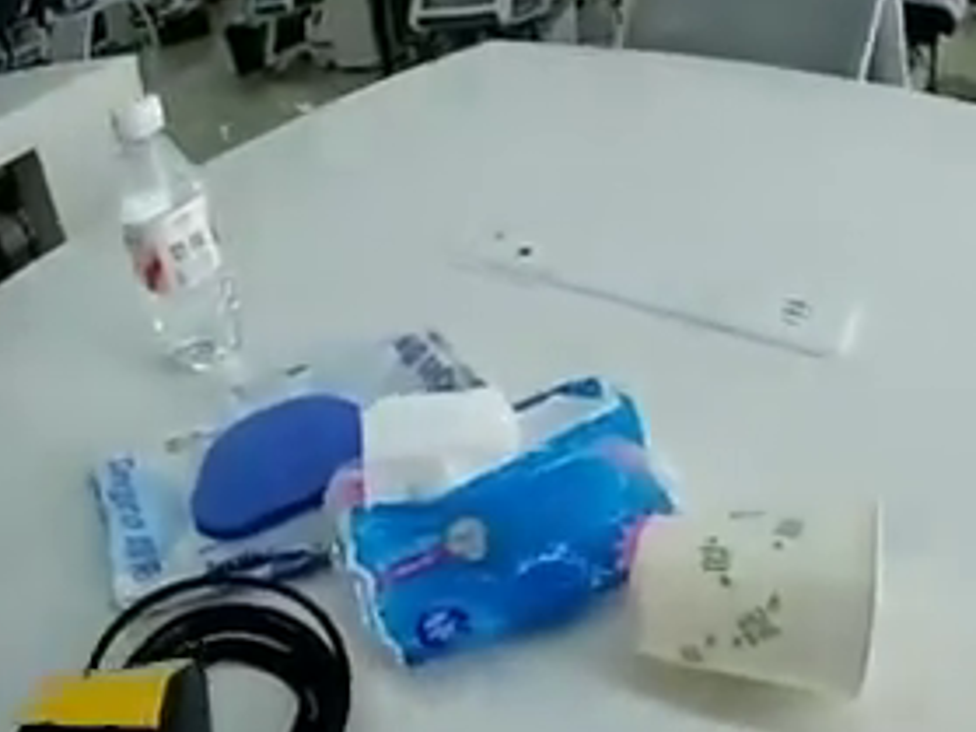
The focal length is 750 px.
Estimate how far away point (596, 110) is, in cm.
82.7
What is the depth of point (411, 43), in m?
3.402
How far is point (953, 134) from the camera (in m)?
0.738
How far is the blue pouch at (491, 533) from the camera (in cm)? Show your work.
Physical span ≈ 12.9 cm
Edge pixels: (358, 590), (648, 467)
Span in the image = sqrt((648 - 358)^2 + (590 - 467)^2) = 315 px
Distance = focal length * physical span / span in the image = 750 * 12.9 / 315 = 30.7 cm
